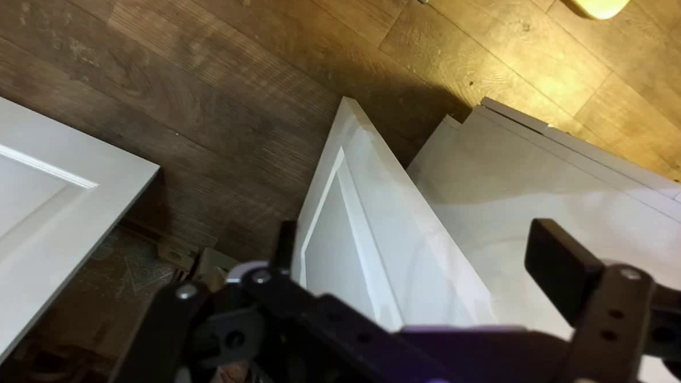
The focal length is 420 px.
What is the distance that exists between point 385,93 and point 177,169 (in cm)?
57.9

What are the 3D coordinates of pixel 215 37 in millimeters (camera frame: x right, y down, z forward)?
(-295, -363, 997)

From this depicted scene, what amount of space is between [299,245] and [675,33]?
3.698 ft

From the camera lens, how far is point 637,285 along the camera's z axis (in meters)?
0.112

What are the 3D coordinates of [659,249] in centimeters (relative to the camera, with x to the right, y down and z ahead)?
(37.0, 6.8, 49.3)

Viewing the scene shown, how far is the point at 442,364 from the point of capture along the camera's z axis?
8.3 centimetres

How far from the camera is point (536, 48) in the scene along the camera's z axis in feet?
3.572

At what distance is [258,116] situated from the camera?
1077 mm

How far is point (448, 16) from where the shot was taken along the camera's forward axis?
1.037m

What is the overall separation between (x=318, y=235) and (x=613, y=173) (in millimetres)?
543

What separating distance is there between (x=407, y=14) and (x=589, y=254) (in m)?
1.002

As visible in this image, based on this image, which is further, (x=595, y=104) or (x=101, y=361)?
(x=595, y=104)

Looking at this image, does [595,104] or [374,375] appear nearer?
[374,375]

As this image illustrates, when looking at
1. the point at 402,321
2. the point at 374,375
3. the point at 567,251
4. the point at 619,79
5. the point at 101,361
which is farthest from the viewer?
the point at 619,79

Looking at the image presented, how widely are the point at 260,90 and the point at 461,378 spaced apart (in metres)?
1.043

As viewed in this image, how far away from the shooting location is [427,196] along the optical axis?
3.291 feet

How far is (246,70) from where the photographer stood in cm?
103.2

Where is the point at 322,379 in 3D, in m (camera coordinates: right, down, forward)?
(-0.004, 0.045, 0.101)

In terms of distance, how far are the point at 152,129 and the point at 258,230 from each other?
0.387 metres

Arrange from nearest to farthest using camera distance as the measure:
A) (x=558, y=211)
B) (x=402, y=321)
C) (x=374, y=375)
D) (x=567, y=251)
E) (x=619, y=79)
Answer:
1. (x=374, y=375)
2. (x=567, y=251)
3. (x=402, y=321)
4. (x=558, y=211)
5. (x=619, y=79)

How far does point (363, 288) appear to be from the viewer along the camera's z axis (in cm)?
57.2

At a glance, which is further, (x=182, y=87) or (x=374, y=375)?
(x=182, y=87)

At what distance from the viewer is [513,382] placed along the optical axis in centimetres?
8.2
